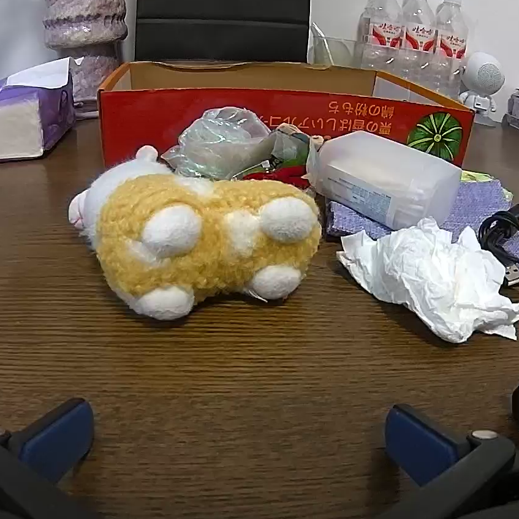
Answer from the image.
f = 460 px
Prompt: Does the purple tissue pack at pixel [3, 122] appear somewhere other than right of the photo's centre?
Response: Yes.

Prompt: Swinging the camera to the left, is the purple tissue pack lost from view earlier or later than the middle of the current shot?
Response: Later.

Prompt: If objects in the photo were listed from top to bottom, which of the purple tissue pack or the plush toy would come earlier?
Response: The purple tissue pack.

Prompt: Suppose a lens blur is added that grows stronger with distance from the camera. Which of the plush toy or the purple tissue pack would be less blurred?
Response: The plush toy.

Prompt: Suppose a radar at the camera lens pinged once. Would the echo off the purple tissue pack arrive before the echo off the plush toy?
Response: No.

